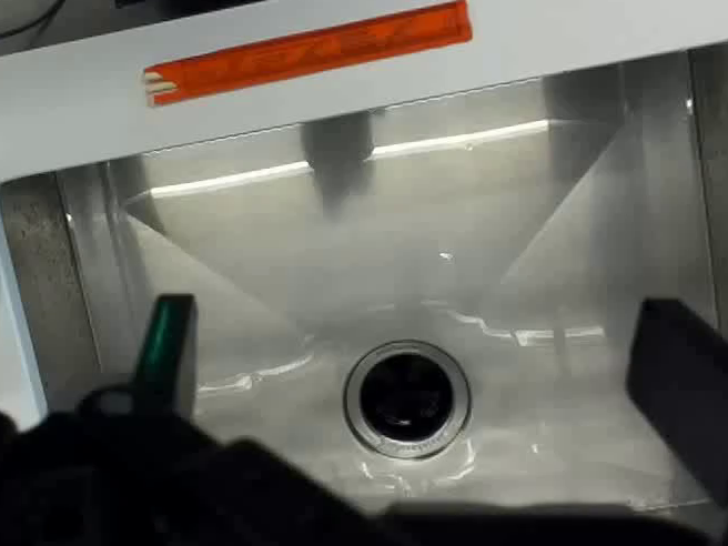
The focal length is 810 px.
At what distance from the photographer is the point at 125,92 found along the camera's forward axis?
54.6 cm

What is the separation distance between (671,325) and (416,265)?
23.51 inches

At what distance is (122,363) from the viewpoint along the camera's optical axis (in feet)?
2.492

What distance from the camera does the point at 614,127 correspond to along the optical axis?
72.5cm

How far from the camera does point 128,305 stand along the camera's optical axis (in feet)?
2.464

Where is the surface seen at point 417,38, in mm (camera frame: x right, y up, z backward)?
(35, 157, -548)

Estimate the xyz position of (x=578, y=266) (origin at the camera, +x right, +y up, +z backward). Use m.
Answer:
(0.188, 0.006, -0.756)

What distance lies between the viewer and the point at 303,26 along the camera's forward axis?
1.781 ft

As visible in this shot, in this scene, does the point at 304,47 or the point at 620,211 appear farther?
the point at 620,211

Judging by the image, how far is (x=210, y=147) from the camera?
72.6 cm

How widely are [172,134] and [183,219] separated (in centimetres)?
19.5

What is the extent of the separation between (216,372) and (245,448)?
685 mm

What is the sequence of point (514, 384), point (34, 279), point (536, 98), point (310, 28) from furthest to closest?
point (514, 384) > point (536, 98) > point (34, 279) > point (310, 28)

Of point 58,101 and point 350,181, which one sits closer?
point 58,101

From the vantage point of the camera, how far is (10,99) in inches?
21.36

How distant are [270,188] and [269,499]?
65.8 cm

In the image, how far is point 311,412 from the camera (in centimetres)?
78.0

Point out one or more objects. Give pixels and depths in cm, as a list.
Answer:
- orange strip (307, 51): 54.7 cm
- drain (407, 398): 78.6 cm
